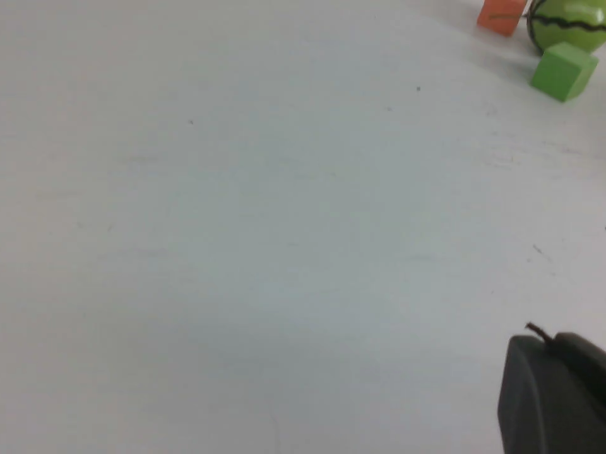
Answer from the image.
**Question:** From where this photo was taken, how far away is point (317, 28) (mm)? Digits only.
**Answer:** 498

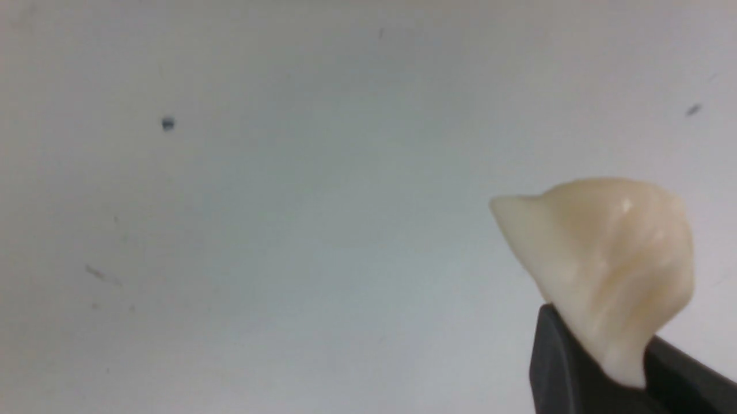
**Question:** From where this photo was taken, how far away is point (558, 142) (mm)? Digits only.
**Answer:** 190

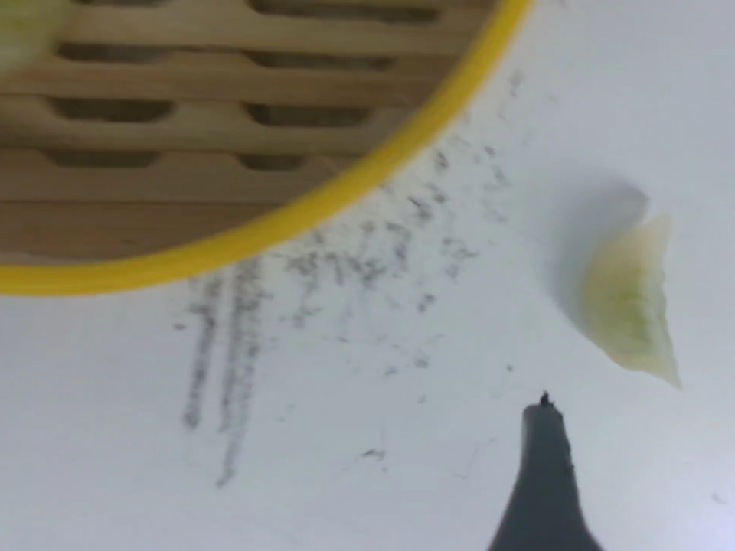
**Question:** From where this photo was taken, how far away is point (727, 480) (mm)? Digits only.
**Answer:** 233

